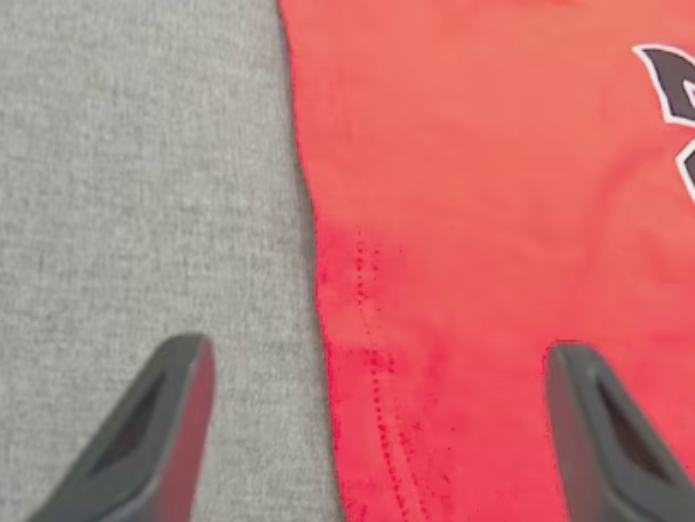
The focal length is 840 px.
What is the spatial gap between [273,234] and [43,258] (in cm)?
5.6

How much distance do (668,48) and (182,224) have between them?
0.713ft

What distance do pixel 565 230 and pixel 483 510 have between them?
0.320 feet

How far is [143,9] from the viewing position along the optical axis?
0.24 metres

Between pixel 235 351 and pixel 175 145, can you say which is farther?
pixel 175 145

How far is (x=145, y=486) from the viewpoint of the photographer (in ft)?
0.26

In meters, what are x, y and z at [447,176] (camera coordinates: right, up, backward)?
(0.029, 0.025, -0.244)

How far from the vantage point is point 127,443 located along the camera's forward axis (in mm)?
87

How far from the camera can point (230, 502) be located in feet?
0.57

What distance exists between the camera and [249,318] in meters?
0.20

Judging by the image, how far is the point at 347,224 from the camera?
21.8 centimetres

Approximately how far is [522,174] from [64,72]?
0.13 m

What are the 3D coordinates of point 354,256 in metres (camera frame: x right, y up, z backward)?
(0.002, 0.001, -0.213)

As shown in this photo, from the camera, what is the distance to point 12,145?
0.665 ft

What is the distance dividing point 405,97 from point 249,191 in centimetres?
6.7

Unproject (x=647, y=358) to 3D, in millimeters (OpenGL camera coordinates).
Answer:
(83, -27, -229)

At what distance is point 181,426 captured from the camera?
8.9cm

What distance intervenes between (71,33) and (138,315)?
8.9 cm

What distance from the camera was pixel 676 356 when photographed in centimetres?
23.4
